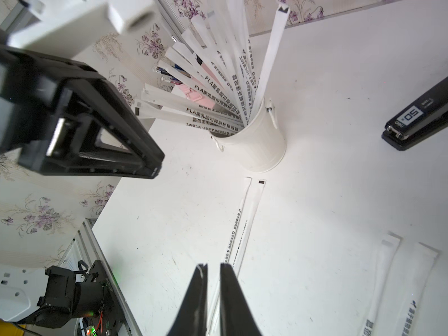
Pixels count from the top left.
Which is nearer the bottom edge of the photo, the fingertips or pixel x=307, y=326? pixel x=307, y=326
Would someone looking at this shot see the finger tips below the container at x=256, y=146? yes
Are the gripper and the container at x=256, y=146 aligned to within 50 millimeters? no
